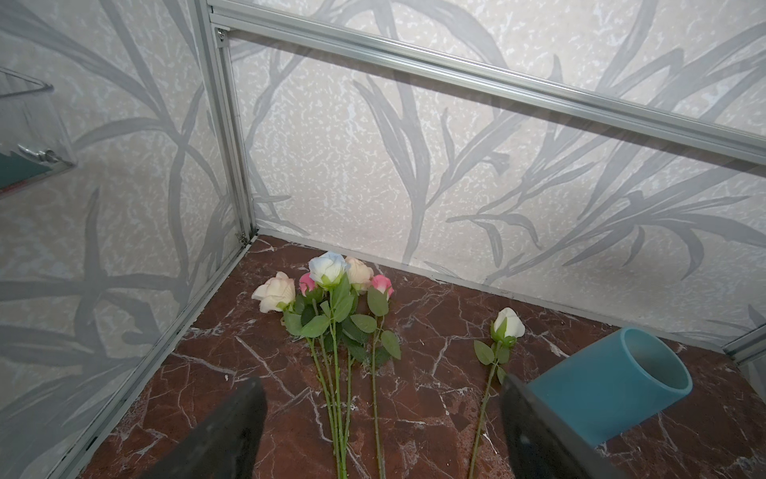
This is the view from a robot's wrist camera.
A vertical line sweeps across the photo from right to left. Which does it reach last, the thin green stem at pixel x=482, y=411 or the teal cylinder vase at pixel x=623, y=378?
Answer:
The thin green stem
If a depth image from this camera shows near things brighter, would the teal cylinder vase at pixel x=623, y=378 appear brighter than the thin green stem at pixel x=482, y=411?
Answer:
Yes
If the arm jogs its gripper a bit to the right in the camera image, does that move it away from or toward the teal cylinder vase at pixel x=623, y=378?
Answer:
Toward
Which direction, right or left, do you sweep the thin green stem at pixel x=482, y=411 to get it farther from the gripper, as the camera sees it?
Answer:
Right
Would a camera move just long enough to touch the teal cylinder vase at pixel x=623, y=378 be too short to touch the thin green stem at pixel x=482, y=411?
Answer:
Yes
